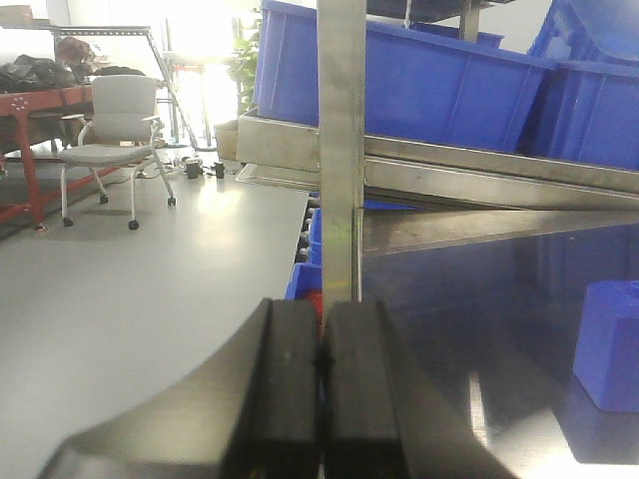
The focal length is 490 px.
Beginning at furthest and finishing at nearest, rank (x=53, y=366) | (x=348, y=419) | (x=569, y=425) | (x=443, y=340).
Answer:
1. (x=53, y=366)
2. (x=443, y=340)
3. (x=569, y=425)
4. (x=348, y=419)

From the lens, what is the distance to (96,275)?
2.087 m

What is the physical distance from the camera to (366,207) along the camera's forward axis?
2.527ft

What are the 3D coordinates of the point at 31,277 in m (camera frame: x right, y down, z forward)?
(-1.149, 0.249, 2.074)

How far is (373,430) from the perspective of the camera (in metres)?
0.073

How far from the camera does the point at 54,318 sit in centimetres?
176.5

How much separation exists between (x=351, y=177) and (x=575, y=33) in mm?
451

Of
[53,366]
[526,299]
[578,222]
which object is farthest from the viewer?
[53,366]

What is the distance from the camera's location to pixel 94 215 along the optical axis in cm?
282.2

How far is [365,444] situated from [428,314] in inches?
14.63

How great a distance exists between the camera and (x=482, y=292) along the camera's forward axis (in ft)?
1.529

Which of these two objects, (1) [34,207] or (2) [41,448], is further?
(1) [34,207]

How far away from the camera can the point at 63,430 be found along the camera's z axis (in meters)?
1.256

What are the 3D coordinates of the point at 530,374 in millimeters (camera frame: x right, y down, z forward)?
(154, 109, 347)

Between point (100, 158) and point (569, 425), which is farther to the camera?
point (100, 158)

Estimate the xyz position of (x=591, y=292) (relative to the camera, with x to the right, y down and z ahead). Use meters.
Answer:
(0.179, 0.047, 0.316)

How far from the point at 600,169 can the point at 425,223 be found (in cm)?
29.9

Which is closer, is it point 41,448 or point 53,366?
point 41,448

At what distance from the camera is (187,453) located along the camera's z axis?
0.061 m

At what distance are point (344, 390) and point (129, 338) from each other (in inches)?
66.87

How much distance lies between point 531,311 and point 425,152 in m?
0.344

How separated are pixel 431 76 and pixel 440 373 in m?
0.564

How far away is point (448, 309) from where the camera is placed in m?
0.437
